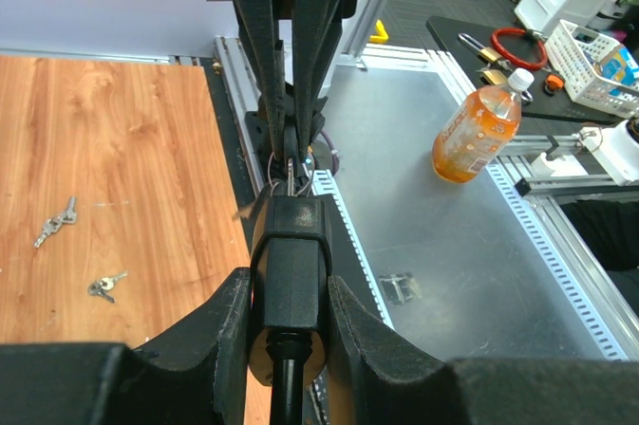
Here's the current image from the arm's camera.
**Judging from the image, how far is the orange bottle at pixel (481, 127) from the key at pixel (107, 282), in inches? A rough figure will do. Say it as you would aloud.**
twenty-three inches

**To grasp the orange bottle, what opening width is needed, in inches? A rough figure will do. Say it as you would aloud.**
four inches

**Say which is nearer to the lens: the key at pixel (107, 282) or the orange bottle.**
the key

